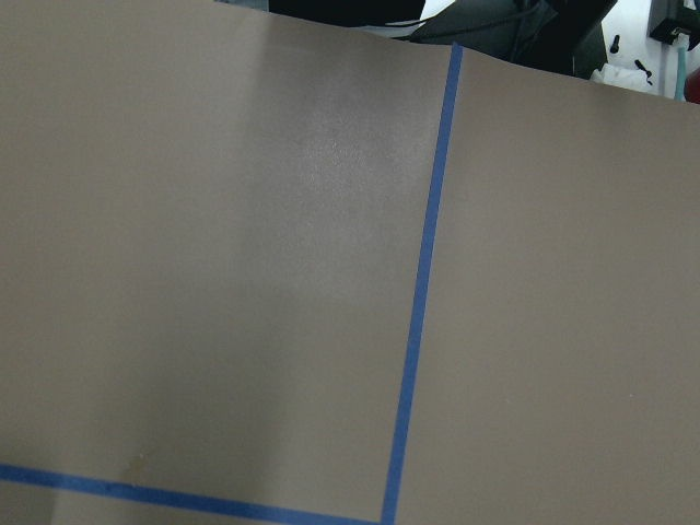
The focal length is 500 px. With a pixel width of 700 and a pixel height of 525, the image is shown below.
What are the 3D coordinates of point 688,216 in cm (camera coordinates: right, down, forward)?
(26.4, -3.5, 39.3)

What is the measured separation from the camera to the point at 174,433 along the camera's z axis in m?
0.35

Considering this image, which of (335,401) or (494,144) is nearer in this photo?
(335,401)

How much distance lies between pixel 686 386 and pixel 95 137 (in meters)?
0.48

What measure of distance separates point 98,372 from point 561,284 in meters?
0.34

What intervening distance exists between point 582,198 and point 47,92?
0.41 meters

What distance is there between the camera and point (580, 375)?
375 mm

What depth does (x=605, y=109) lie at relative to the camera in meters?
0.40

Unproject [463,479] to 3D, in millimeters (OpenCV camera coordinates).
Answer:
(81, 158, 363)

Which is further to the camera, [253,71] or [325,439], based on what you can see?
[253,71]

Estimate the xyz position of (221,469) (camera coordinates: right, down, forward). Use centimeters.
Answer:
(-9.0, 14.7, 35.4)

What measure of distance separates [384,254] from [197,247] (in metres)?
0.14

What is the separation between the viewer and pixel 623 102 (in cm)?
39.9

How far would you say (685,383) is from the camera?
1.243 ft

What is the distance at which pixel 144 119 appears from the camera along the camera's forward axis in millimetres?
378

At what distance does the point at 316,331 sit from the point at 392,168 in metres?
0.14

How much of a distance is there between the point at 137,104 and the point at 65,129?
5.6 cm

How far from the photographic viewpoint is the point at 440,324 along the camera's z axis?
37.3cm

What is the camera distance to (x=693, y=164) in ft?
1.30

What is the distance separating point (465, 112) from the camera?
391 millimetres
